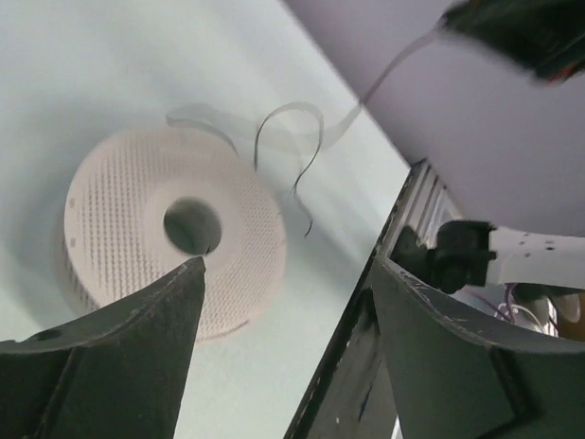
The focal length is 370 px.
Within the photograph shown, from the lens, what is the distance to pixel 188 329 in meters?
0.13

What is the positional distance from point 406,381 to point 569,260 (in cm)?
43.8

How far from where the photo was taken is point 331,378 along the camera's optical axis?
1.456 ft

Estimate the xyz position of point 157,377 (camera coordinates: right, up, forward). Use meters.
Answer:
(-0.036, -0.042, 0.098)

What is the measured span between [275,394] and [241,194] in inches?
8.49

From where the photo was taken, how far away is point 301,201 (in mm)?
516

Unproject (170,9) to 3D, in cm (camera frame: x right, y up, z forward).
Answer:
(-16.1, 27.7, 48.2)

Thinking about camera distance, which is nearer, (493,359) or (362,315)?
(493,359)

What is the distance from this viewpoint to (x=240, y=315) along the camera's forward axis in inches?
12.73

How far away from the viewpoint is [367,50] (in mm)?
713

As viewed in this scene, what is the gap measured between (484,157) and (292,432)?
2.079 feet

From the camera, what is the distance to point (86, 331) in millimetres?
76

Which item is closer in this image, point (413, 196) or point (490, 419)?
point (490, 419)

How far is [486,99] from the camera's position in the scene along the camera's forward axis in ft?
2.23

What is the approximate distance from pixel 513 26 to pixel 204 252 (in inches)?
11.82

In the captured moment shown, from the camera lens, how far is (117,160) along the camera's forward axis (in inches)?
11.81

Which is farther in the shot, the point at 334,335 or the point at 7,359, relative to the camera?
the point at 334,335

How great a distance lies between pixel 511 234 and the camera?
1.562 feet

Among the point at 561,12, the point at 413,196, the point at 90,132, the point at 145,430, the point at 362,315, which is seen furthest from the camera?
the point at 413,196

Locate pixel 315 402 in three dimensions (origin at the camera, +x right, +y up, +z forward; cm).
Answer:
(2.6, -21.0, 42.1)

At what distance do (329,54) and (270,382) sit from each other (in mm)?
628

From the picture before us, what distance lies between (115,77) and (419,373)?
0.42 meters

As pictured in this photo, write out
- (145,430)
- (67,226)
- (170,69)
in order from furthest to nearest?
(170,69) → (67,226) → (145,430)
